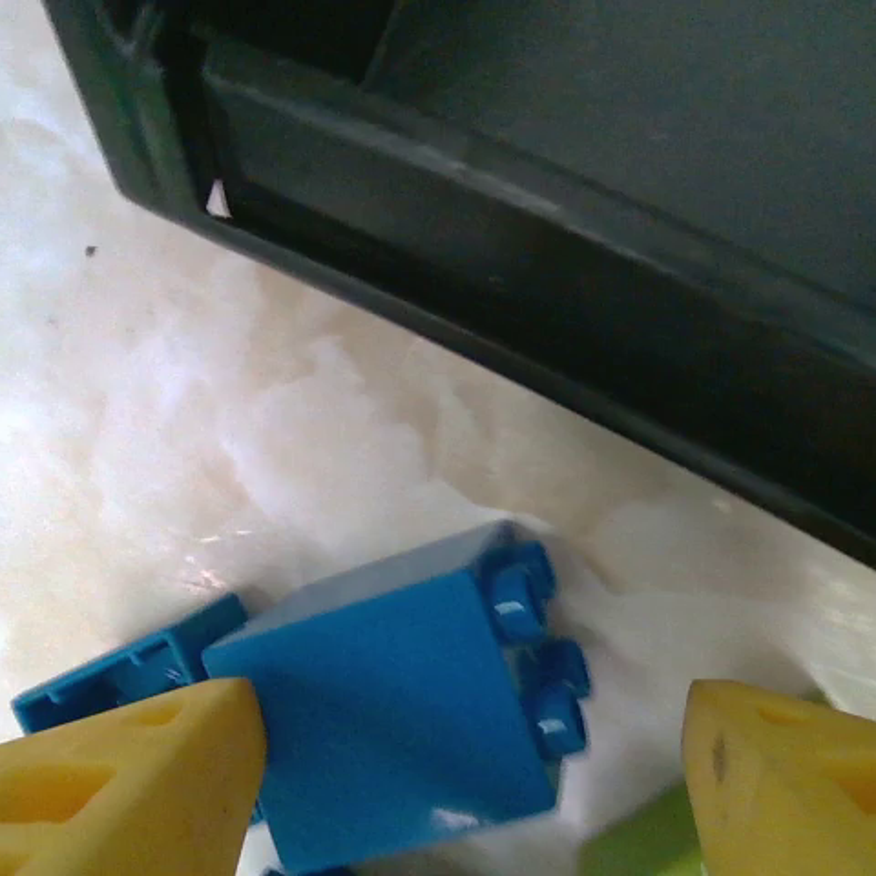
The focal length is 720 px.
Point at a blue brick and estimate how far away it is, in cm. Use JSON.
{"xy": [417, 688], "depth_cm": 8.7}
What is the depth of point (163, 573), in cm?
12.9
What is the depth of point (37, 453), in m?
0.132
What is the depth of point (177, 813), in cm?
6.9
